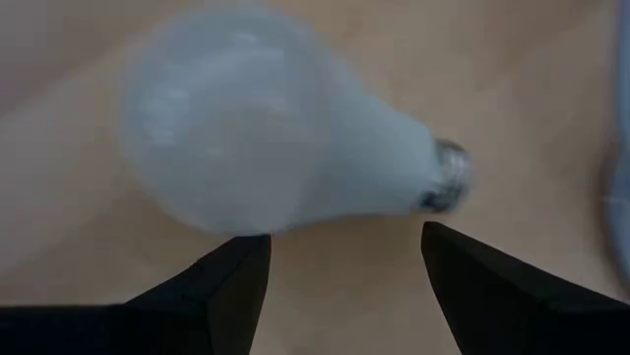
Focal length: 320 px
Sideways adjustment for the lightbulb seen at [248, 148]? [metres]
left by 0.03 metres
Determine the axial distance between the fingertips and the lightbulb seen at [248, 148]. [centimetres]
1 centimetre
